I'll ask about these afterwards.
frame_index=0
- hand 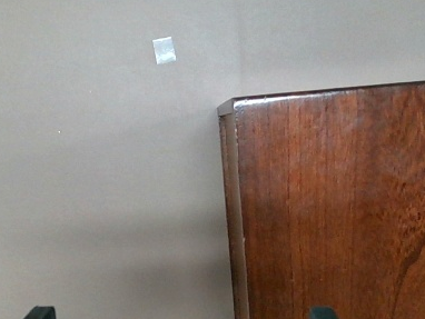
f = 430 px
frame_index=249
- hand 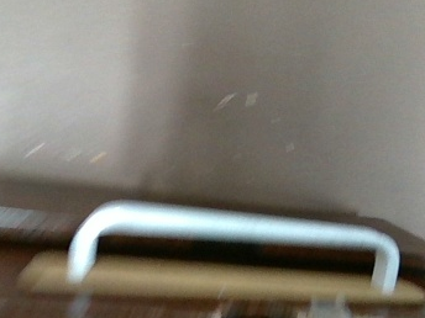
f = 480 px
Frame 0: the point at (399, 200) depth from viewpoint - 351 millimeters
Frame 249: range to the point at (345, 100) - 393 millimeters
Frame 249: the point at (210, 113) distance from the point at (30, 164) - 138 millimeters
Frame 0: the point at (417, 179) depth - 350 millimeters
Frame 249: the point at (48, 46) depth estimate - 344 millimeters
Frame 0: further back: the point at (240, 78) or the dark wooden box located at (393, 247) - The point at (240, 78)
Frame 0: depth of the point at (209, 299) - 561 millimeters
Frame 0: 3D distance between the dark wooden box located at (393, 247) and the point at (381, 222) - 23 millimeters
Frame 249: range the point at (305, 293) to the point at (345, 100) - 213 millimeters
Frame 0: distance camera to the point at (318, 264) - 350 millimeters
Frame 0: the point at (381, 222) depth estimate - 351 millimeters
